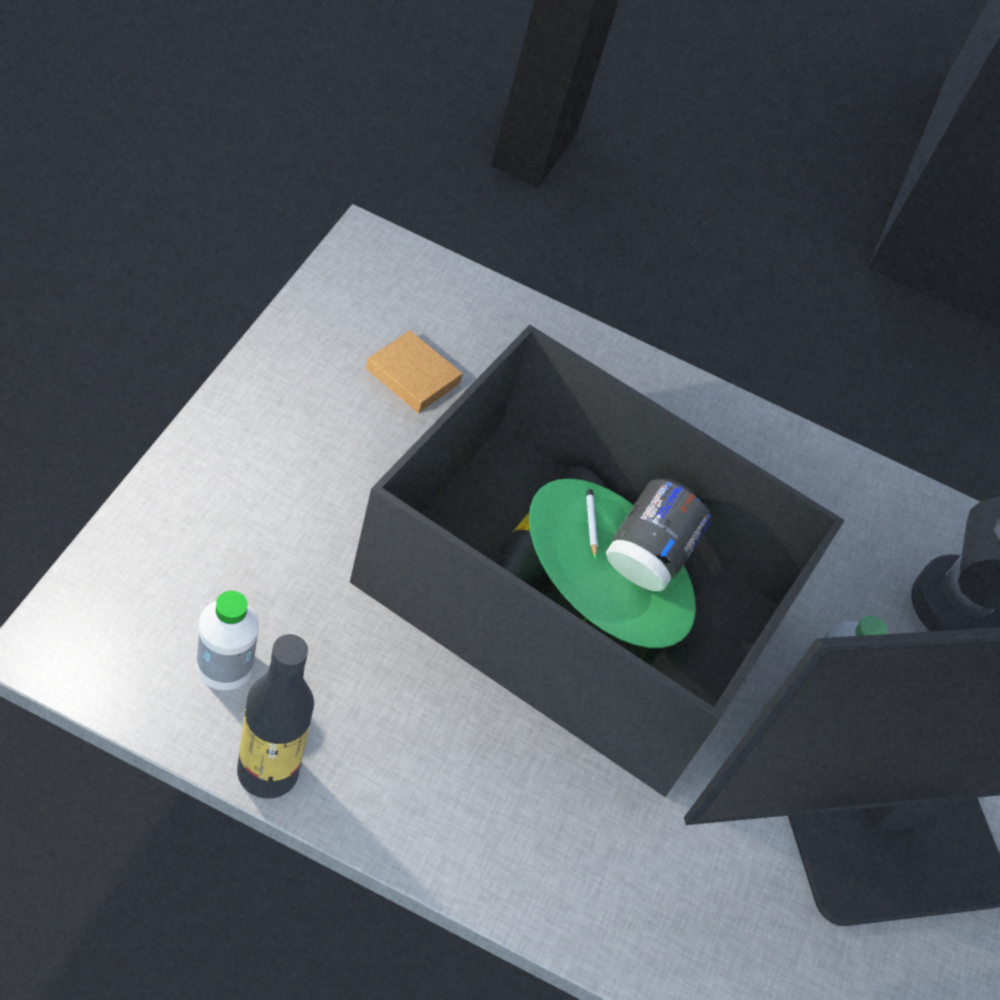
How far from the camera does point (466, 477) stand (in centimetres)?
165.4

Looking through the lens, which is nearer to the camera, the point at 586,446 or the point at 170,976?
the point at 586,446

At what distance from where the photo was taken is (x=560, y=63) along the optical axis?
288.7 cm

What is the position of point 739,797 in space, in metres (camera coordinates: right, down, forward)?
(0.217, 0.270, 1.307)

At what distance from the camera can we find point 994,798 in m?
1.549

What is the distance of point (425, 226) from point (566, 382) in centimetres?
147.4

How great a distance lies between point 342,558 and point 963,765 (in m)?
0.665

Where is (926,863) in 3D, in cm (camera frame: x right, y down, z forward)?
(43.6, 37.2, 147.3)

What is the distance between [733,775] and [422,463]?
18.15 inches

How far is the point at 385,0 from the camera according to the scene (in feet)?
11.223

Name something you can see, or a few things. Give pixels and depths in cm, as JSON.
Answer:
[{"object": "box", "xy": [413, 371], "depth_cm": 171.0}]

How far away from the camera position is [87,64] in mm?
3066

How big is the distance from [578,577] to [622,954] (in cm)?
38.2

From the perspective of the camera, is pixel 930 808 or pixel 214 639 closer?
pixel 214 639

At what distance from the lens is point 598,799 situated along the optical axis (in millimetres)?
1449

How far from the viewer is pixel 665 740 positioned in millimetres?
1402

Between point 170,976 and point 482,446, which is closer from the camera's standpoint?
point 482,446

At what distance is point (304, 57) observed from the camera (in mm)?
3232
